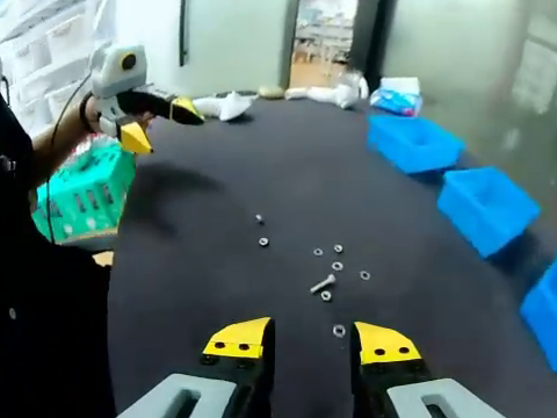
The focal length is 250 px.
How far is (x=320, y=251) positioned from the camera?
236mm

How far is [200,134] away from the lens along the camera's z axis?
1.390 feet

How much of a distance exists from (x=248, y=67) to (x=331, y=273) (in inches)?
65.99

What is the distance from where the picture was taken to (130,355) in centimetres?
14.7

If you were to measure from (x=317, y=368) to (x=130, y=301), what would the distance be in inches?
6.65

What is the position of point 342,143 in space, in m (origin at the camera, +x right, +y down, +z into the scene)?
(0.114, -0.118, 0.420)

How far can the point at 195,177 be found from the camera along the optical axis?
0.322 metres

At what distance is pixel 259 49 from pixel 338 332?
1.730 metres

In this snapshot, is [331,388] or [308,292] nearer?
[331,388]

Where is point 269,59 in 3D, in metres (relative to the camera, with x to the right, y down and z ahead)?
(-0.093, -1.032, 1.488)

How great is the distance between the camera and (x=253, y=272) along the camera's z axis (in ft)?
0.713

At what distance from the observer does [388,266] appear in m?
0.222

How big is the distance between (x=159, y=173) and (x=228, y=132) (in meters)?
0.156

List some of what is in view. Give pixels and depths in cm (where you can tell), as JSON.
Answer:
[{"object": "screw", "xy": [323, 285], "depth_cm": 20.5}, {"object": "dark tabletop", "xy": [222, 186], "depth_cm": 30.9}, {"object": "green basket", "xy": [84, 203]}]

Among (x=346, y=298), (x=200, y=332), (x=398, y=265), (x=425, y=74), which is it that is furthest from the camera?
(x=425, y=74)

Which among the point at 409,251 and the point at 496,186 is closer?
the point at 409,251

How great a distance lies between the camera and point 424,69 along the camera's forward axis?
0.534 meters

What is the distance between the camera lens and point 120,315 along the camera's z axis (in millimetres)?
172
